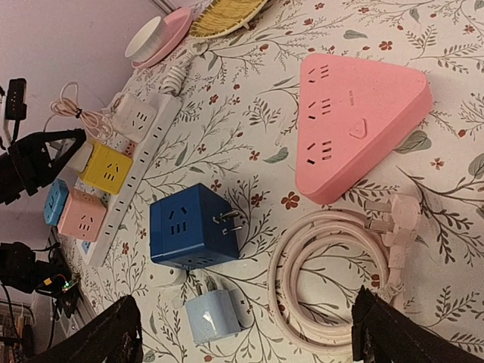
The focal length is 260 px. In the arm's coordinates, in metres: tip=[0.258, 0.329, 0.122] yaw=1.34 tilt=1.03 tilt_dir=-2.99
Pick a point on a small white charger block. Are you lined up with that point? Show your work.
Small white charger block: at (212, 318)
Spot straight below the gripper: (324, 302)
Error right in the picture: about -0.088 m
Error up in the picture: about -0.008 m
Picture right, in the arm's axes = (cos(yaw), sin(yaw)) = (cos(1.34), sin(1.34)) = (0.229, 0.973)
Picture up, in the arm's axes = (-sin(yaw), cos(yaw)) = (-0.973, 0.229)
Move = error right * picture right + error up * picture up = -0.088 * (0.229, 0.973) + (-0.008) * (-0.973, 0.229) = (-0.012, -0.087) m
Goal = tip + move = (0.258, 0.329) + (-0.012, -0.087) = (0.246, 0.242) m
Length of the move = sqrt((-0.012)^2 + (-0.087)^2) = 0.088 m
Lined up (within 0.02 m)? 0.088 >= 0.02, so no
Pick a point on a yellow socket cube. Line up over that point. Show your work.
Yellow socket cube: at (107, 170)
Spot straight below the gripper: (324, 302)
Error right in the picture: about -0.257 m
Error up in the picture: about 0.172 m
Picture right, in the arm's axes = (cos(yaw), sin(yaw)) = (cos(1.34), sin(1.34)) = (0.229, 0.973)
Picture up, in the arm's axes = (-sin(yaw), cos(yaw)) = (-0.973, 0.229)
Move = error right * picture right + error up * picture up = -0.257 * (0.229, 0.973) + 0.172 * (-0.973, 0.229) = (-0.226, -0.211) m
Goal = tip + move = (0.258, 0.329) + (-0.226, -0.211) = (0.032, 0.118) m
Length of the move = sqrt((-0.226)^2 + (-0.211)^2) = 0.309 m
Already lined up (within 0.02 m)? 0.309 >= 0.02, so no
